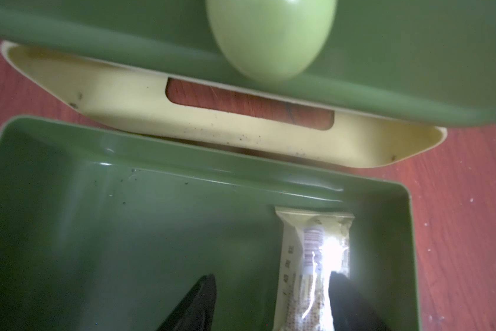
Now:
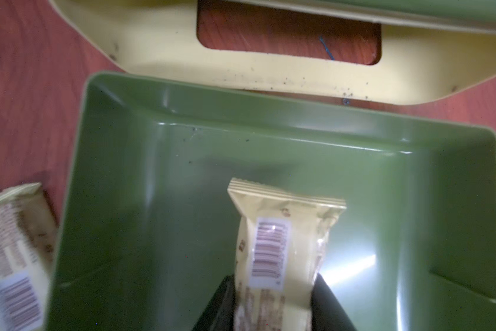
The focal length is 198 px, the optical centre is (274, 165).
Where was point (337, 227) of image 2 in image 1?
hidden
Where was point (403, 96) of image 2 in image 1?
[351, 160]
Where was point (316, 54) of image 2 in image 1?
[275, 117]
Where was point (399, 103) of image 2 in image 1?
[348, 166]
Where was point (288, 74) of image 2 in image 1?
[245, 132]
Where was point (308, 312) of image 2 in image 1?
moved
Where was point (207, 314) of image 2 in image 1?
on the gripper
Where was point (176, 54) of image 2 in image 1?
[142, 106]
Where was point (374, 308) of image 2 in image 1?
out of view
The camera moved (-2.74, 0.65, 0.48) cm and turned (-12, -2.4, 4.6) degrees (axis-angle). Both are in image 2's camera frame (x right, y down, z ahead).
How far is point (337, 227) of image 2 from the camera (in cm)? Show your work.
In image 1: hidden, so can't triangulate
Estimated depth ~ 13.3 cm
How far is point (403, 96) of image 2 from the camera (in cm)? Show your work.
In image 1: (351, 160)
Lens distortion: small
Corrected for the turn = (351, 160) rotated by (12, 2.4, -4.6) degrees = (361, 110)
Shift in x = 361 - 403 = -42 px
Pixels from centre = 361 - 274 = 87 px
Depth = (focal length * move right - pixels from centre * move ahead) / shift = (198 * (-2.74) - 87 * 0.48) / (-42) = (-542.52 - 41.76) / (-42) = -584.28 / (-42) = 13.9 cm
